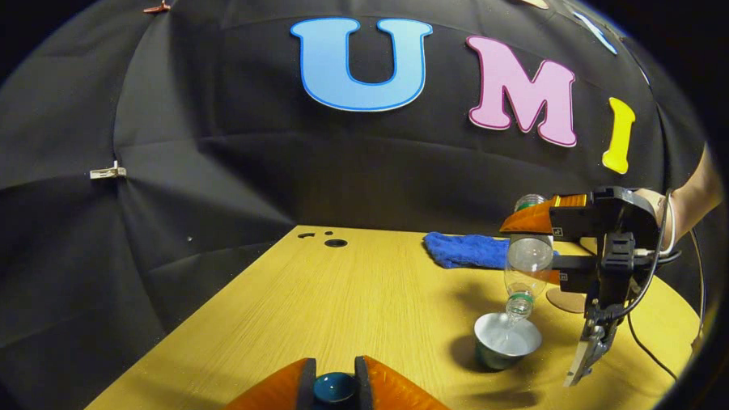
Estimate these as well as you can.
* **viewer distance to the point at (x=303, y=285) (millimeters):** 393
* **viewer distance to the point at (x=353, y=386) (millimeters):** 96
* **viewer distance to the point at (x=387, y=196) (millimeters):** 661
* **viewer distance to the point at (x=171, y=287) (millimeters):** 492
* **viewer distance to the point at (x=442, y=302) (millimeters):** 355
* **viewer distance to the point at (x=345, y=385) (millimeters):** 97
